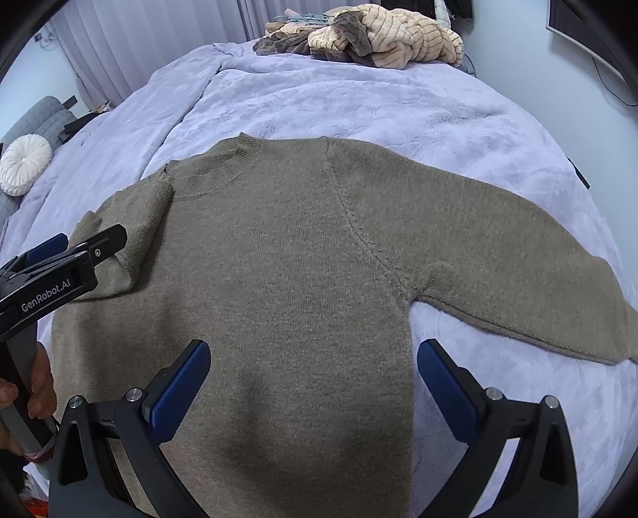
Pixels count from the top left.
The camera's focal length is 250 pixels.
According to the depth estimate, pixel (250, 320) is 6.6 inches from the camera.
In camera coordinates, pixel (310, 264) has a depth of 7.2 inches.
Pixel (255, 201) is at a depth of 8.6 inches.
